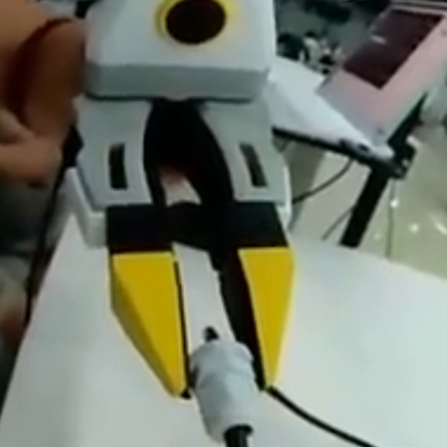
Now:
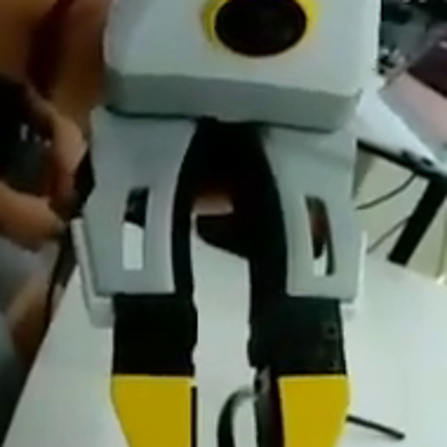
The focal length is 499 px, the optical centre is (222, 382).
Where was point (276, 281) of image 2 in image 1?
moved
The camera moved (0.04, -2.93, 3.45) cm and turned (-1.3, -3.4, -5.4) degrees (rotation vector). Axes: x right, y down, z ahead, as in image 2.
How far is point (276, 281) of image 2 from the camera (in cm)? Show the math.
In image 1: it moved, so can't triangulate
Depth by eye ≈ 15.0 cm
